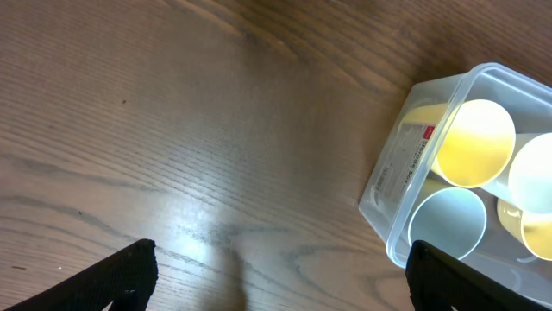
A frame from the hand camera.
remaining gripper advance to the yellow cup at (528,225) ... 17.6cm.
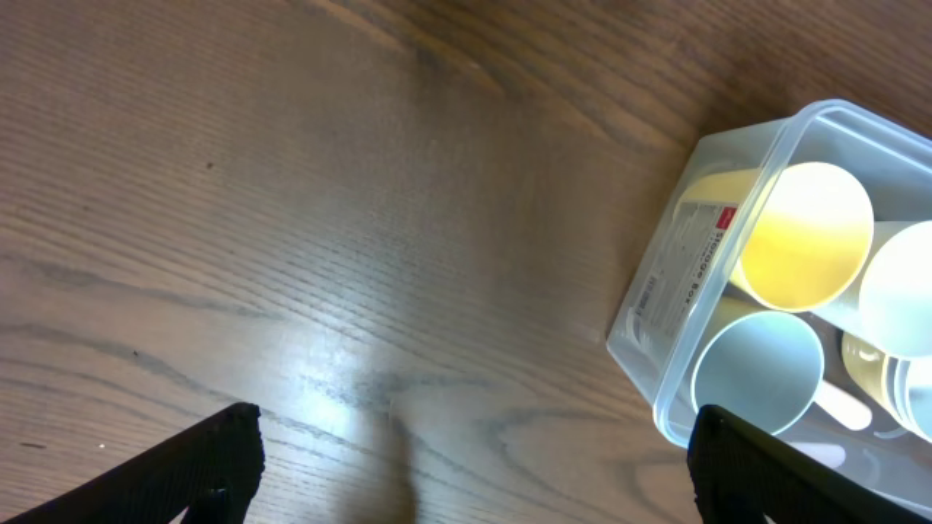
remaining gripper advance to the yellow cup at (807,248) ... 16.4cm.
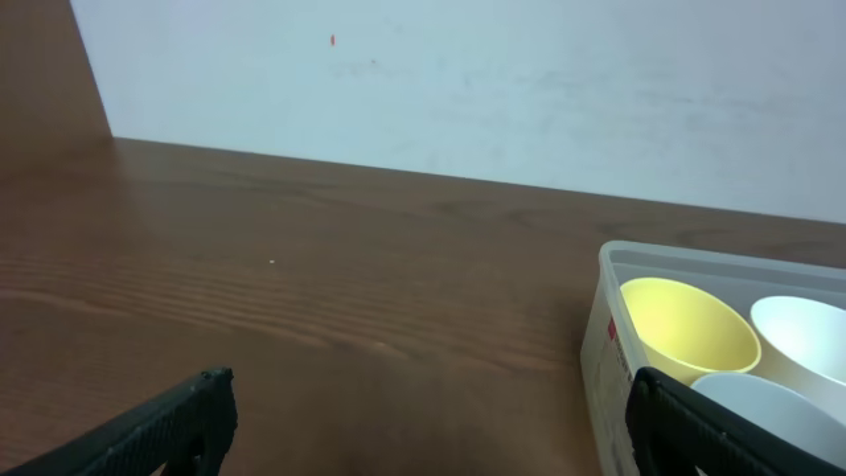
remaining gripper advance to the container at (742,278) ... 17.8cm.
